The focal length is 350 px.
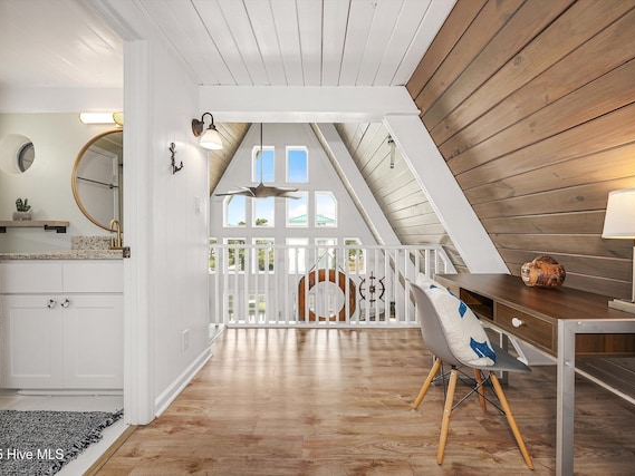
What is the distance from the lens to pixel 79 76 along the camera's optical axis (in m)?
2.39

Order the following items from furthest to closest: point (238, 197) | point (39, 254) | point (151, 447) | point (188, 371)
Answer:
point (238, 197)
point (188, 371)
point (39, 254)
point (151, 447)

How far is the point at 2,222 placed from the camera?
8.27ft

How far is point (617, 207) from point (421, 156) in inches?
54.5

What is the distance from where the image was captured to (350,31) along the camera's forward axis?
1.87 m

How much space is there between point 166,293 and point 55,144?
1.60 meters

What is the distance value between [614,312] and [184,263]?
2225 mm

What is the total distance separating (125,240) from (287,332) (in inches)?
78.0

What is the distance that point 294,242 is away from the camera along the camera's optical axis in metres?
7.23

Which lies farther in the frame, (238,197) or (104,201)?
(238,197)

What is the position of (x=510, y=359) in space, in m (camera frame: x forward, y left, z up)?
(1.65, -0.92, -0.58)

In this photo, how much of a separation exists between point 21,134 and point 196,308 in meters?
1.84

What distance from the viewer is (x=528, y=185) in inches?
73.5

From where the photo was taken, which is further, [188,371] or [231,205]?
[231,205]

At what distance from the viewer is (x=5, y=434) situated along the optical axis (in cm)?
164

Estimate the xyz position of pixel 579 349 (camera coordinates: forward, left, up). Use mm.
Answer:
(1212, -916, -390)

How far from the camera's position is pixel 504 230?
2379 mm

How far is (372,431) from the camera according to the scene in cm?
171

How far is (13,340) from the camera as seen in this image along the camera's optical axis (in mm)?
1968

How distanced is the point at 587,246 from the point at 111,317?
2.58 metres

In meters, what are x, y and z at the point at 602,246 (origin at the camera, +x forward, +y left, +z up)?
(1.66, -1.36, -0.04)

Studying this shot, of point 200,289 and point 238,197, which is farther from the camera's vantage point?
point 238,197

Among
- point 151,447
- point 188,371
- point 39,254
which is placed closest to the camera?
point 151,447
